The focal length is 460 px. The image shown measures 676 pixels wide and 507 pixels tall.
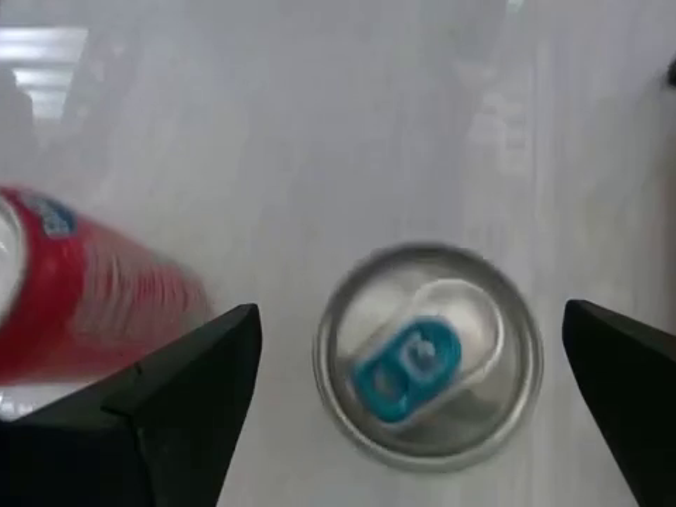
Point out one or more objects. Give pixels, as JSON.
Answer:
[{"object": "blue can", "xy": [427, 349]}]

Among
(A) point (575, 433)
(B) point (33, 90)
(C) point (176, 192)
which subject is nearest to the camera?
(A) point (575, 433)

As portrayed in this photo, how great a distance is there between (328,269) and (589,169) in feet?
0.508

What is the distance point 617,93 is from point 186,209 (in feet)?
0.849

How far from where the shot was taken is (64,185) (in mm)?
281

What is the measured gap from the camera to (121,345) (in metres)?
0.169

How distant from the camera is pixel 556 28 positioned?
0.887ft

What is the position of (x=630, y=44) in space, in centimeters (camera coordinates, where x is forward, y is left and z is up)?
(26.2, -17.6, 12.6)

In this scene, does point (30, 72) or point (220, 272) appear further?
point (30, 72)

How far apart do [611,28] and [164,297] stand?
0.963ft

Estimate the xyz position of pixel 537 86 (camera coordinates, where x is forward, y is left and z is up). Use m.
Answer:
(0.262, -0.118, 0.099)

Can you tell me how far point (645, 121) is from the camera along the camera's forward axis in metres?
0.248

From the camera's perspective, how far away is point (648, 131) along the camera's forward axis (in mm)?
246

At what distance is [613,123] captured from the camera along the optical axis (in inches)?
9.84

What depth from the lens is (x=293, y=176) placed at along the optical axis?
0.870 feet

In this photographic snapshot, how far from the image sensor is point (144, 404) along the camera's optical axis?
0.209ft

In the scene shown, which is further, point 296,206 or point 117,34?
point 117,34

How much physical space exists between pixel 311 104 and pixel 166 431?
0.780ft
